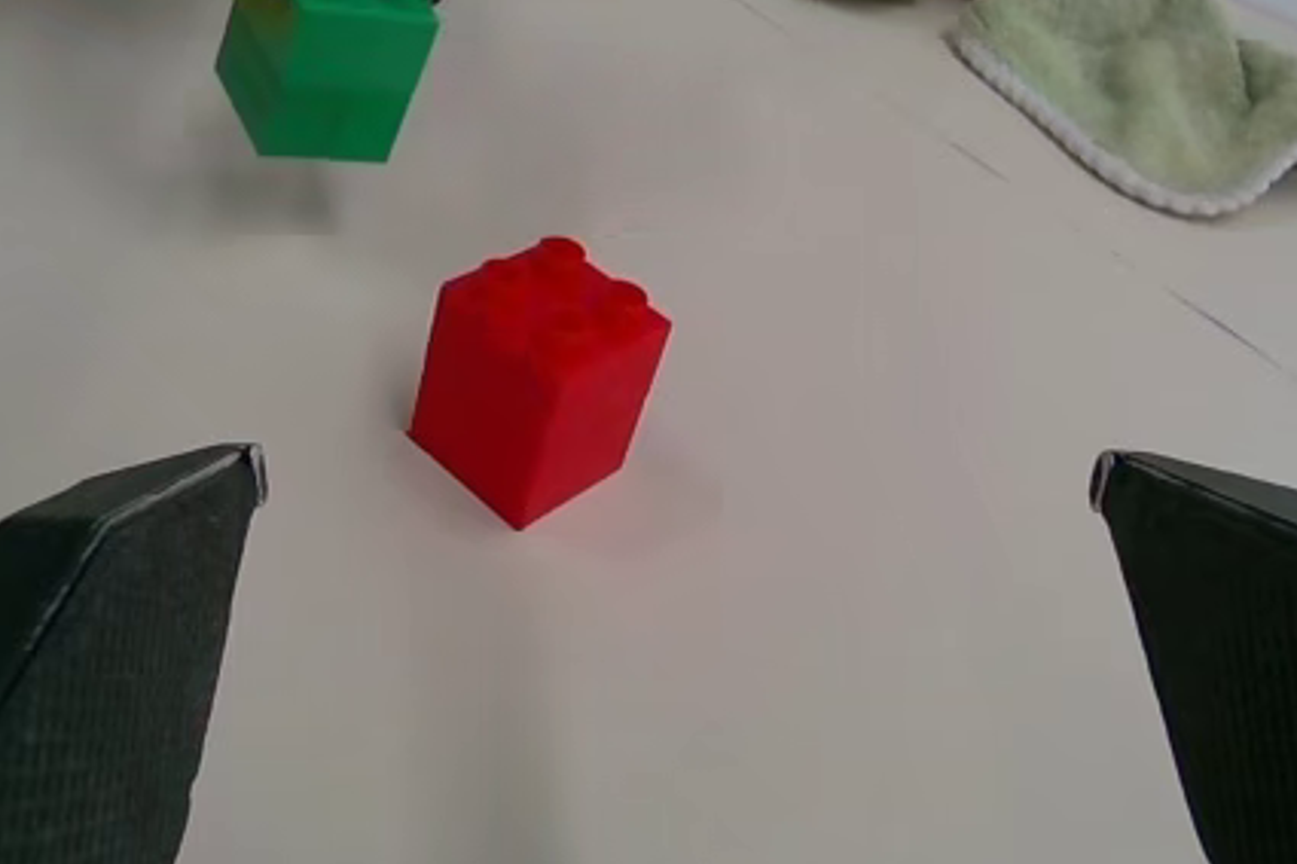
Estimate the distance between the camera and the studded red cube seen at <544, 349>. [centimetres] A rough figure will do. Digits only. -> 21
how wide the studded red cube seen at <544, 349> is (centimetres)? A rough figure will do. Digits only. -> 5
